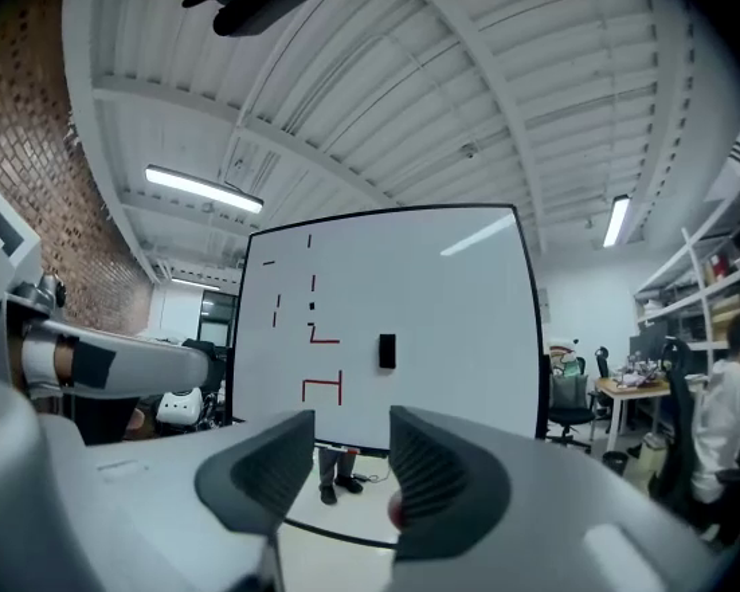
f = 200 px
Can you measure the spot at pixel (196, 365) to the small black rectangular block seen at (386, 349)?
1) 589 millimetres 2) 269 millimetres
1
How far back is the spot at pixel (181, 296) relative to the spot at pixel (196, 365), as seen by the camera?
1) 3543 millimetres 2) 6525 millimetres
1
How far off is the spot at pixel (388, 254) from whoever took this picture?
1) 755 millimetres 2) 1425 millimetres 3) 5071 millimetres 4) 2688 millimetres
1
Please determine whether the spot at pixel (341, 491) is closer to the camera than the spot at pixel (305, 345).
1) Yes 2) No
2
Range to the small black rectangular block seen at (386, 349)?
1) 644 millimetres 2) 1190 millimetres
1
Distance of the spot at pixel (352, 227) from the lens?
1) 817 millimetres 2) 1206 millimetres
1
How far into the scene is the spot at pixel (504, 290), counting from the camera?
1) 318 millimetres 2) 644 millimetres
2
